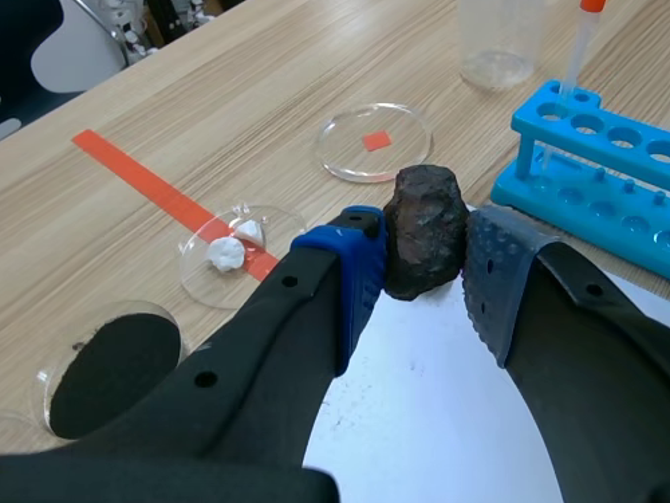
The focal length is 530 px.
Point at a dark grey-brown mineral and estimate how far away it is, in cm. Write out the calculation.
Pixel: (425, 209)
Edge pixels: (426, 165), (426, 290)
Apparent size = 290 − 165 = 125 px
Real size ≈ 3.4 cm
Distance from the camera = focal length × real size ÷ apparent size = 530 × 3.4 ÷ 125 = 14.4 cm
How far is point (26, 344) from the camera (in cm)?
32.0
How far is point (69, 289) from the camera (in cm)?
34.6
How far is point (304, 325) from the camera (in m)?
0.096
